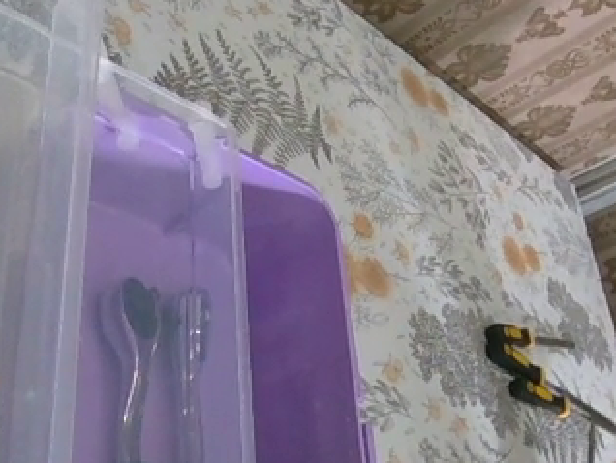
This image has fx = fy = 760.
How far into the scene is the spot at pixel x=334, y=194, counting from the camera? A rough figure will do. Don't use digits.
Five hundred twenty-one millimetres
Distance of the spot at pixel x=429, y=59 from camera < 600 millimetres?
No
The spot at pixel x=74, y=37 — depth? A rough figure will do. Don't use digits.
Two hundred twenty-six millimetres
How much more distant from the viewpoint is the spot at pixel x=186, y=12 than the spot at pixel x=121, y=101? A rough figure will do. Don't use digits.
Two hundred five millimetres
From the camera, how far is the spot at pixel x=487, y=322? A rough figure will do. Don't use digits.
Six hundred eighteen millimetres
Camera-to-spot at pixel x=128, y=190 range? A rough figure will do. Don't use digits.
Three hundred twenty-eight millimetres
Compute the norm of the vector from the spot at pixel x=487, y=322 to the spot at pixel x=429, y=59. A rough figure will do. Don't use digits.
Two hundred eighty-nine millimetres
